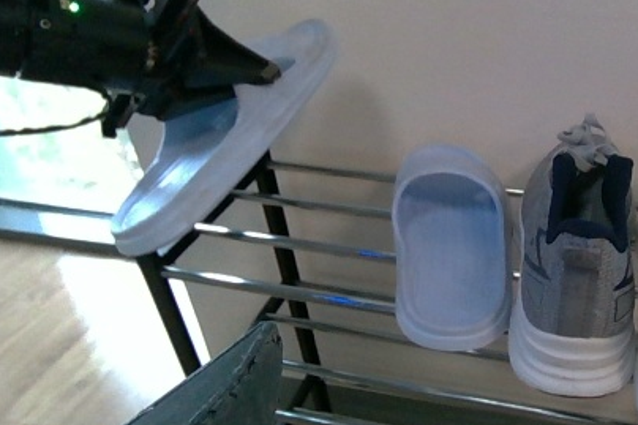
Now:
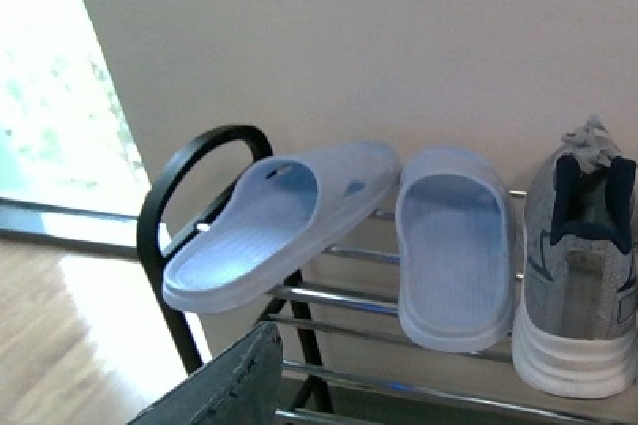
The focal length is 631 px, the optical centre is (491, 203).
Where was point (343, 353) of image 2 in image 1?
[341, 352]
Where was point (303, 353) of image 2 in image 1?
[301, 352]
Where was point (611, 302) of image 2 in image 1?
[608, 300]
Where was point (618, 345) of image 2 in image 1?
[614, 343]
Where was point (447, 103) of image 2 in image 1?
[444, 101]
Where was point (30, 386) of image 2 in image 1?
[29, 386]
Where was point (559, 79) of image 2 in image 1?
[556, 77]
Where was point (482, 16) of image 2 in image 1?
[478, 14]
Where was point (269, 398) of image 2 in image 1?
on the gripper
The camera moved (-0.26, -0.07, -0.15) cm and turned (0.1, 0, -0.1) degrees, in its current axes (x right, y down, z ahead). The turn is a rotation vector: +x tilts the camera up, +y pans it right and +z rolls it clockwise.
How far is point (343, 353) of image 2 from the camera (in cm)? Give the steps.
Same point in image 1: (341, 352)
Lens distortion: small
Without the rotation = (341, 352) rotated by (-0.1, 0, 0.1) degrees = (341, 353)
Parallax in x = 341 - 343 = -2 px, too small to triangulate
Depth ~ 78.7 cm
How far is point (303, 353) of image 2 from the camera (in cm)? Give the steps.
Same point in image 1: (301, 352)
Lens distortion: small
Without the rotation = (301, 352) rotated by (-0.1, 0, 0.1) degrees = (301, 353)
Parallax in x = 301 - 303 = -2 px, too small to triangulate
Depth ~ 80.3 cm
